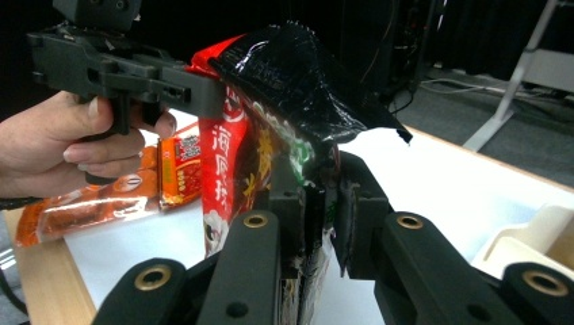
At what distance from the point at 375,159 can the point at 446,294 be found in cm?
42.3

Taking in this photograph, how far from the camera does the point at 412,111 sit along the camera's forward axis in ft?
5.696

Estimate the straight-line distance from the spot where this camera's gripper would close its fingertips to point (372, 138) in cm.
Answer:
41.2

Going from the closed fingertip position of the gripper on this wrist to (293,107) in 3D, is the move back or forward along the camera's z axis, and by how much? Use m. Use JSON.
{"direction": "back", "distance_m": 0.023}

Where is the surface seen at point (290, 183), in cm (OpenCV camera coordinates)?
(0.1, 0.6, 8.3)

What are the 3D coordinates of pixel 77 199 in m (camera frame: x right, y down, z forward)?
(-0.286, 0.052, 0.401)

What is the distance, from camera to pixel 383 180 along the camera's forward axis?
420mm

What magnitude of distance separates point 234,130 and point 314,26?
5.232 feet

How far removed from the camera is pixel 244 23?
4.775 feet

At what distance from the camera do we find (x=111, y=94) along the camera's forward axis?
0.168 m

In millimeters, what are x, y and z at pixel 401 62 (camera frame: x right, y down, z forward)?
(693, -596, 1766)

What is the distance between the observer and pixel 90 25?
0.649 feet

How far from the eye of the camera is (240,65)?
11.2 cm

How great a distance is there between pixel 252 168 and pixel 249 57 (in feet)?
0.242

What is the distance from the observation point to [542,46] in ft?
4.635

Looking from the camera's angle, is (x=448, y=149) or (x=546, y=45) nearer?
(x=448, y=149)

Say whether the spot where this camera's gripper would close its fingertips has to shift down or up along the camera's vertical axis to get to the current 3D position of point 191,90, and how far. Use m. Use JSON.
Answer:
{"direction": "up", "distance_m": 0.047}

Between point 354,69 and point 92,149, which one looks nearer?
point 92,149

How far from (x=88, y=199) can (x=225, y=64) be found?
387 mm

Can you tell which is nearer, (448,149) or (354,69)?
(448,149)

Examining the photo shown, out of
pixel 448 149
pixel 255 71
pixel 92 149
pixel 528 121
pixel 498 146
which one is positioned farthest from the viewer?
pixel 528 121

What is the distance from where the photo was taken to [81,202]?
39.7cm

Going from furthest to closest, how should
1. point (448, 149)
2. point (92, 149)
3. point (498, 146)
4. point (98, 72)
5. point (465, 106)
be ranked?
point (465, 106)
point (498, 146)
point (448, 149)
point (92, 149)
point (98, 72)

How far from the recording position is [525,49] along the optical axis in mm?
1325

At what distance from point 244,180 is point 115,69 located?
0.096m

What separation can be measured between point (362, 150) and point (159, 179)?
31.5 cm

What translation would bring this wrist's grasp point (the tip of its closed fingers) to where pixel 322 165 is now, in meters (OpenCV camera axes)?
(0.002, -0.005, -0.024)
